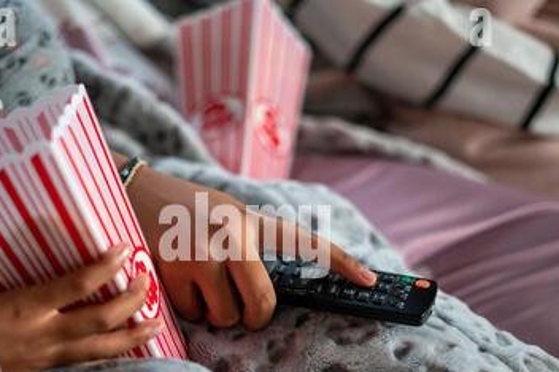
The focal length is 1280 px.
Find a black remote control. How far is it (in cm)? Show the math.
Location: (353, 296)
Endpoints: (272, 280), (432, 306)
Span in the image = √((432 − 272)² + (306 − 280)²) = 162 px
Physical span ≈ 10.5 cm
Depth = focal length × physical span ÷ span in the image = 1280 × 10.5 ÷ 162 = 83.0 cm
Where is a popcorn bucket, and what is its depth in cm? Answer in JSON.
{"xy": [40, 207], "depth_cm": 72.0}
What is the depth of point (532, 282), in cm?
100.6
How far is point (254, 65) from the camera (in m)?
1.159
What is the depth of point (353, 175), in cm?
118.7
